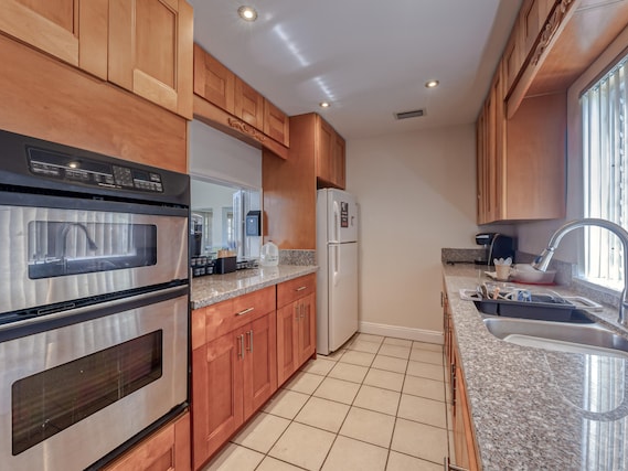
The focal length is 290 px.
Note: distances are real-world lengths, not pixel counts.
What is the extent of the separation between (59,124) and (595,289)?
2.30 metres

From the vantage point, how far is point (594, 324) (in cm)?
107

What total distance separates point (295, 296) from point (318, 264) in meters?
0.53

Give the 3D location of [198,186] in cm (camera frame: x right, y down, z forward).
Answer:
(-90, -38, 225)

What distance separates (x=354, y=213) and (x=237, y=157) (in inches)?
55.5

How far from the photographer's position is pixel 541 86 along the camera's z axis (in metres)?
1.63

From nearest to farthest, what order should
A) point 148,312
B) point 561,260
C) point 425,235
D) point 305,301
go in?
1. point 148,312
2. point 561,260
3. point 305,301
4. point 425,235

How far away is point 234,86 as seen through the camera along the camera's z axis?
6.82 feet

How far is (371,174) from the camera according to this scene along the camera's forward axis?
3413 millimetres

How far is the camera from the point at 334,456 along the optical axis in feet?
5.14

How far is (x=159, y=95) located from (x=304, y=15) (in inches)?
35.5

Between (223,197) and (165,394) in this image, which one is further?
(223,197)

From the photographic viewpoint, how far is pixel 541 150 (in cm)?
175

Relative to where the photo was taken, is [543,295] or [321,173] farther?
[321,173]

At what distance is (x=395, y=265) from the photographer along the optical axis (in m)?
3.30

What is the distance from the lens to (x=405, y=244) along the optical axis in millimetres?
3270

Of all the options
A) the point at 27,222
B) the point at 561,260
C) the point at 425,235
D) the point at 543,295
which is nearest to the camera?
the point at 27,222

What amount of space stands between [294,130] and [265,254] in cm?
124

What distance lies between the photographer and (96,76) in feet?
3.21

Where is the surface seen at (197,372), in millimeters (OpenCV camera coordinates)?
(-551, 647, 1355)

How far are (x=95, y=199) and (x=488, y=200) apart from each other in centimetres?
252

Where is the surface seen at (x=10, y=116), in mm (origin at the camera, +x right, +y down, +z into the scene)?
(-827, -325, 788)

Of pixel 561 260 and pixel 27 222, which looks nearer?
pixel 27 222
